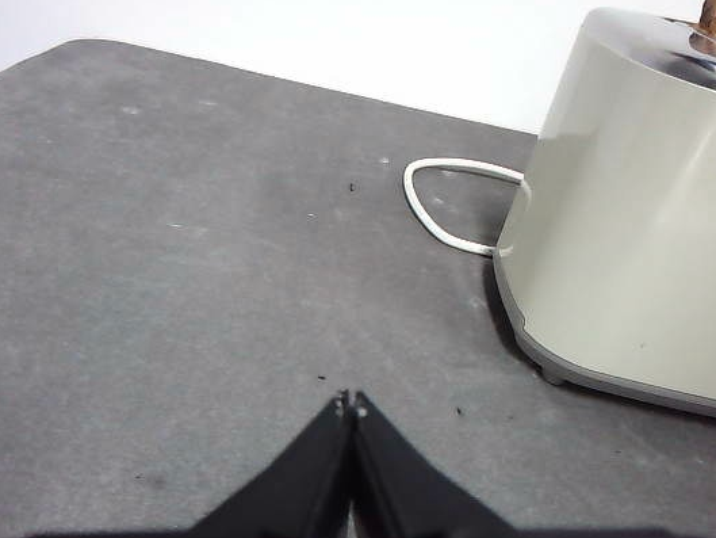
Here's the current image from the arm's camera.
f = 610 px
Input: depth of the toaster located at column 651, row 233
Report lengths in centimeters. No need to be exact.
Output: 29 cm
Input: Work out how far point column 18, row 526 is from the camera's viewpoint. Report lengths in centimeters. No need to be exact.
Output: 22 cm
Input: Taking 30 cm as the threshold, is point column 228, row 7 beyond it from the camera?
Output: yes
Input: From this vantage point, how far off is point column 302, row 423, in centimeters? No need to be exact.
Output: 28 cm
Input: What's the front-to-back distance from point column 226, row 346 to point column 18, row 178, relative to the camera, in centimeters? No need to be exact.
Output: 10 cm
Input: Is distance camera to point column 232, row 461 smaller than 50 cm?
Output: yes
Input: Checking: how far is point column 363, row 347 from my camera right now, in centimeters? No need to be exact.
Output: 34 cm
